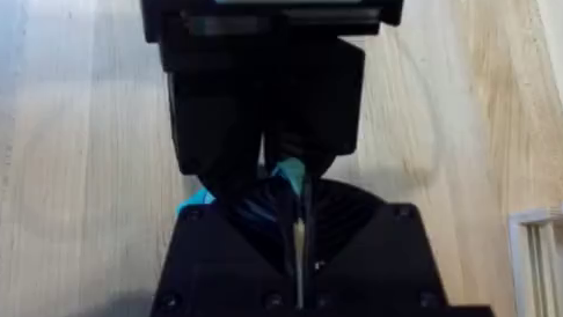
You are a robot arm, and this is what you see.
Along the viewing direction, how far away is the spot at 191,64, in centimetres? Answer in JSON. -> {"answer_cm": 17.0}
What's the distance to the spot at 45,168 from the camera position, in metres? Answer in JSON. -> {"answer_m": 0.289}
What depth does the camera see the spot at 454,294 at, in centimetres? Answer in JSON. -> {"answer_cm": 32.3}
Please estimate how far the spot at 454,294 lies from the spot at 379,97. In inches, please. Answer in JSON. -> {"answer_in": 6.6}
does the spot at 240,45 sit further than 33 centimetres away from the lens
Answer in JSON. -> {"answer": false}
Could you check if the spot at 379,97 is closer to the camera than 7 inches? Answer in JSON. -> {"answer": false}
